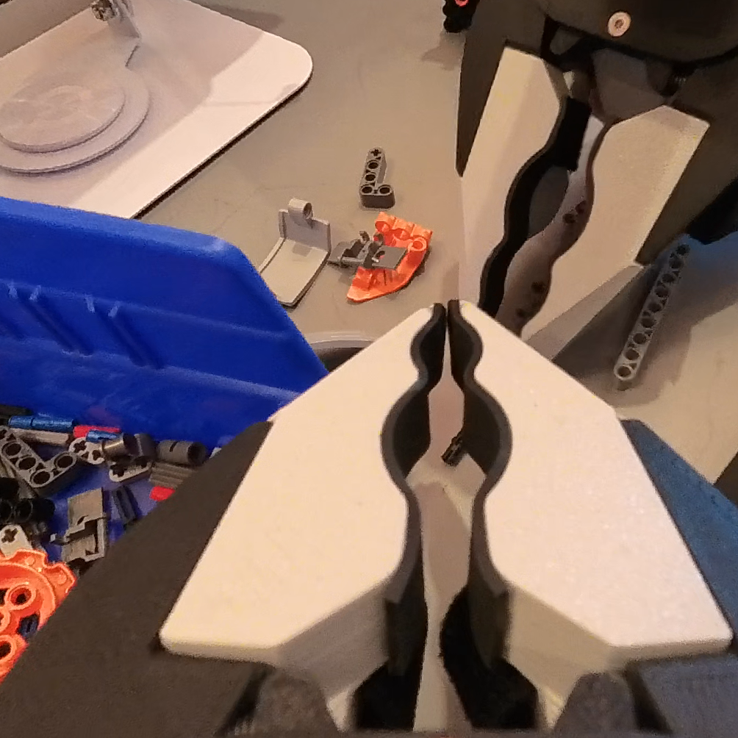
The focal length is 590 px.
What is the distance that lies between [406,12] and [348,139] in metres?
0.12

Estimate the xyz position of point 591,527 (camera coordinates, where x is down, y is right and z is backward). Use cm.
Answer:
(2.1, 2.9, -7.3)

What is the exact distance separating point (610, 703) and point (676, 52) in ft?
0.50

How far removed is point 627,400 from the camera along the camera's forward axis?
7.93 inches

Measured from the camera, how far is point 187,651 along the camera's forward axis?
0.07 metres

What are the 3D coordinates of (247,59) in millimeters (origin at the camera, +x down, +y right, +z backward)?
(-172, -63, -343)

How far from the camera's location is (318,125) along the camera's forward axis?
1.012ft

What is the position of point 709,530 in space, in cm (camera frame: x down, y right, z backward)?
(2.1, 4.4, -7.0)

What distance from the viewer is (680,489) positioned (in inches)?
3.02

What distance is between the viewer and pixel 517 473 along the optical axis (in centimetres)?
8.3

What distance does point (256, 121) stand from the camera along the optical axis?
12.49 inches

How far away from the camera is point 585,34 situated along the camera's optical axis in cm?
15.7

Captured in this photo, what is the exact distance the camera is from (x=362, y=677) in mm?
75

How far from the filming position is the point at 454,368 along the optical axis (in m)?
0.13
